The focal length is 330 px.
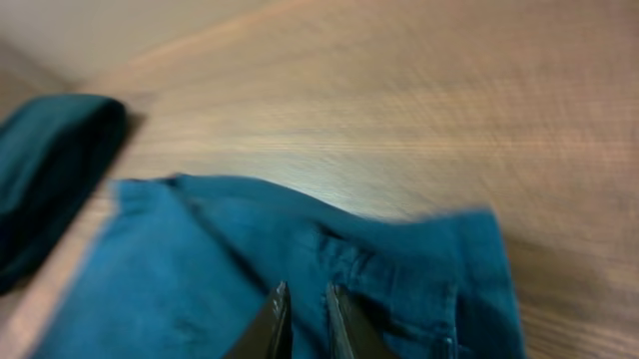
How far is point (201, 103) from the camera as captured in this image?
309mm

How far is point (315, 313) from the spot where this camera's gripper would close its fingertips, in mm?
53

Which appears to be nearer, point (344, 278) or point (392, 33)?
point (344, 278)

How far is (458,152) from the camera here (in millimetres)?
143

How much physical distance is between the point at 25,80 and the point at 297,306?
87.7cm

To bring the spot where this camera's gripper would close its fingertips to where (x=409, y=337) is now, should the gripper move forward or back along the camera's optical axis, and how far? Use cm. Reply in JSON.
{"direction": "forward", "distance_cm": 2.3}

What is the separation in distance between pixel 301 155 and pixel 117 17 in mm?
418

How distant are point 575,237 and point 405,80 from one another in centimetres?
11.0

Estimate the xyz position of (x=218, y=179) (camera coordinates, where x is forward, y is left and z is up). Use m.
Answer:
(0.231, 0.070, 0.000)

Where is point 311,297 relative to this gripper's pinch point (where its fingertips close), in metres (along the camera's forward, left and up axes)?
(0.052, 0.002, -0.019)

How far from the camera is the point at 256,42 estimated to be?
1.001 ft

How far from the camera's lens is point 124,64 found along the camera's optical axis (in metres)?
0.548

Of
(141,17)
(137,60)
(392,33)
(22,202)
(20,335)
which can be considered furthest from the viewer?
(137,60)

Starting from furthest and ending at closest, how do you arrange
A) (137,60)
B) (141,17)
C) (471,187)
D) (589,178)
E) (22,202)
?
(137,60) → (141,17) → (22,202) → (471,187) → (589,178)

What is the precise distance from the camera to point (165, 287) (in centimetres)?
20.2

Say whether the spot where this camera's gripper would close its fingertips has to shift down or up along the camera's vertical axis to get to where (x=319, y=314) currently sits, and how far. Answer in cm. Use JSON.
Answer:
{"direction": "down", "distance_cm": 2.5}

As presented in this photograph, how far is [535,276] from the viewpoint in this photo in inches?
4.22

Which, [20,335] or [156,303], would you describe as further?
[20,335]

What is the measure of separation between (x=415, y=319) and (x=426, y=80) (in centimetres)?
11.9

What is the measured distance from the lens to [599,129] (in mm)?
117

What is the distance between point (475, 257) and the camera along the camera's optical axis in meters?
0.116

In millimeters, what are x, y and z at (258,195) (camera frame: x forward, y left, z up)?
(197, 36, -11)

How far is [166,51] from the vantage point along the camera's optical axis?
0.448m

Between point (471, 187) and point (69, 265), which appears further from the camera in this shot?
point (69, 265)

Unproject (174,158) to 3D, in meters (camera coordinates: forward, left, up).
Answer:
(0.286, 0.126, 0.018)

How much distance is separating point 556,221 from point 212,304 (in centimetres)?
16.3
